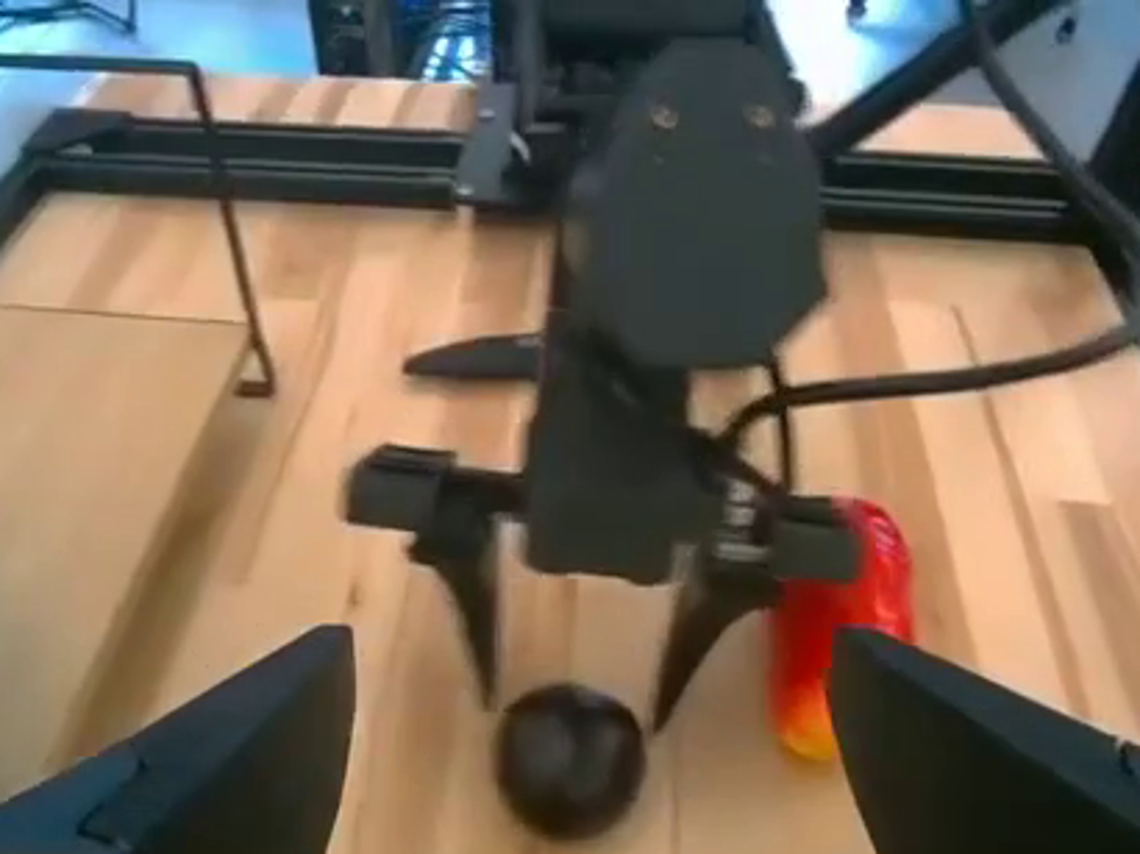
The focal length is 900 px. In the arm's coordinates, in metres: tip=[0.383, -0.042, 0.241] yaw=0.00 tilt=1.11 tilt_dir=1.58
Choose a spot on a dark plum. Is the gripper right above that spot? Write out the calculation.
Dark plum: at (574, 758)
Spot straight below the gripper: below the picture
Offset right in the picture ≈ 0.002 m
Offset up in the picture ≈ 0.096 m
Picture right, in the arm's axes = (cos(yaw), sin(yaw)) = (cos(0.00), sin(0.00)) = (1.000, 0.000)
Picture up, in the arm's axes = (-sin(yaw), cos(yaw)) = (0.000, 1.000)
Move = offset right × picture right + offset up × picture up = 0.002 × (1.000, 0.000) + 0.096 × (0.000, 1.000) = (0.002, 0.096) m
Goal = tip + move = (0.383, -0.042) + (0.002, 0.096) = (0.385, 0.054) m
Distance to move = √(0.002² + 0.096²) = 0.096 m
Lined up (within 0.02 m)? 0.096 ≥ 0.02, so no
